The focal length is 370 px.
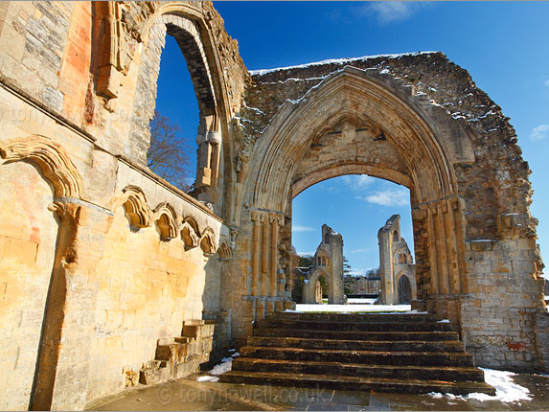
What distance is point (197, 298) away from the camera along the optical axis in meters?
6.85

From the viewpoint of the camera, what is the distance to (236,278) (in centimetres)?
808

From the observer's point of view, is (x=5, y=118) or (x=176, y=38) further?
(x=176, y=38)

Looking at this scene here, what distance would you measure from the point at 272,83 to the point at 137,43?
194 inches

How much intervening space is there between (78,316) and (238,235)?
480 centimetres

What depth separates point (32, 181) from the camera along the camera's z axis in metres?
3.45

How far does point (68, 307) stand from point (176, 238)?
258cm

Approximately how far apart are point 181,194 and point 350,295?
32.6 m

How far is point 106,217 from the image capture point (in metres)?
4.19

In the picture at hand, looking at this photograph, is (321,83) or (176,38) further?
(321,83)

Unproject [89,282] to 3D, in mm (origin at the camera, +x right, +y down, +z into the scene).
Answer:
(-1910, 788, 3875)

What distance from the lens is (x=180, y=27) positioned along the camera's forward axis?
22.4 feet

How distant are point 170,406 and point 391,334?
160 inches

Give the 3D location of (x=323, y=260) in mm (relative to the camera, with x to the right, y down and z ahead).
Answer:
(3726, 4110, 27826)

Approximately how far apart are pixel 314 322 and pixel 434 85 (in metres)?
6.17

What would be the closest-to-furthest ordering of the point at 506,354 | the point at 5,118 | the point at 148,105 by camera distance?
the point at 5,118, the point at 148,105, the point at 506,354

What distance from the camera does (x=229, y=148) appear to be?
335 inches

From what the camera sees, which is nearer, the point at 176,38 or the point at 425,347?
the point at 425,347

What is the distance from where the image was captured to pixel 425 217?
8.58 metres

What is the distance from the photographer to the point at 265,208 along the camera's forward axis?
865 cm

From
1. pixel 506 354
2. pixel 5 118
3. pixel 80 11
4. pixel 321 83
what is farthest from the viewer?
pixel 321 83

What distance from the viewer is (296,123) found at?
29.5 feet

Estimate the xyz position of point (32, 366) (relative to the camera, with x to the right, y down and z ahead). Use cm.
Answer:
(-215, 143, 334)
